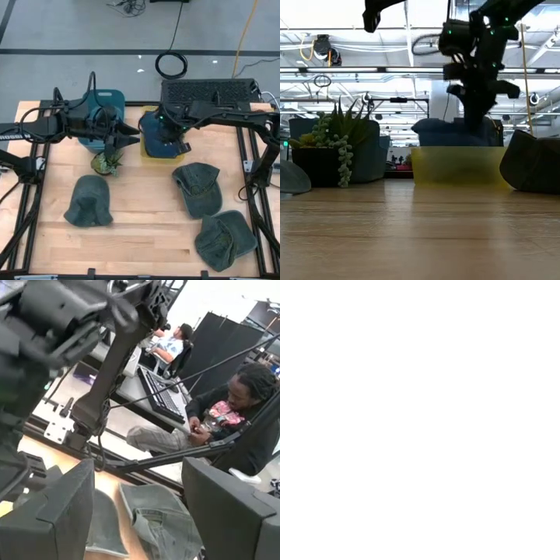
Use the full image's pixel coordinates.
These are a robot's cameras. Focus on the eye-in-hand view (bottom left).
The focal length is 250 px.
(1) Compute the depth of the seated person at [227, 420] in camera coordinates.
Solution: Roughly 154.1 centimetres
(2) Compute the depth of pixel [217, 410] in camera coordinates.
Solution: Roughly 162.6 centimetres
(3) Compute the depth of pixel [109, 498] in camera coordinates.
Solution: Roughly 54.8 centimetres
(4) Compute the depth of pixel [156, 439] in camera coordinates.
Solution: Roughly 164.9 centimetres
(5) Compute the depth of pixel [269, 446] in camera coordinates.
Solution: Roughly 142.8 centimetres
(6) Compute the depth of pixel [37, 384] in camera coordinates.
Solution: Roughly 21.1 centimetres
